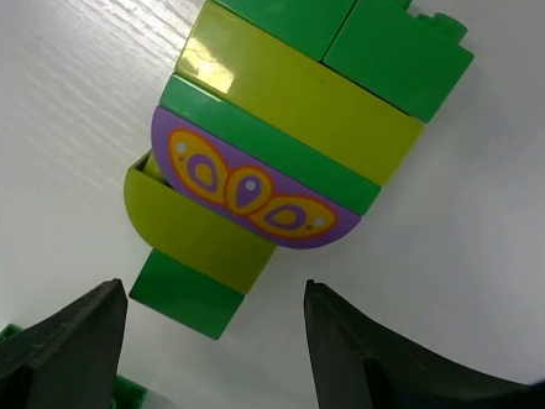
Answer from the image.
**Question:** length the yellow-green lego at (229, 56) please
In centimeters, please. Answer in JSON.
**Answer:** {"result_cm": 6.2}

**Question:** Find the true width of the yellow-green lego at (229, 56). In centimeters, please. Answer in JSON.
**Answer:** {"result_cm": 1.9}

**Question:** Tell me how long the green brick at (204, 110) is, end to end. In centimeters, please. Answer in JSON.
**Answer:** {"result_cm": 6.3}

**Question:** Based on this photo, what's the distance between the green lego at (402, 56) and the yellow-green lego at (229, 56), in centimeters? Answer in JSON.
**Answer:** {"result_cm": 4.2}

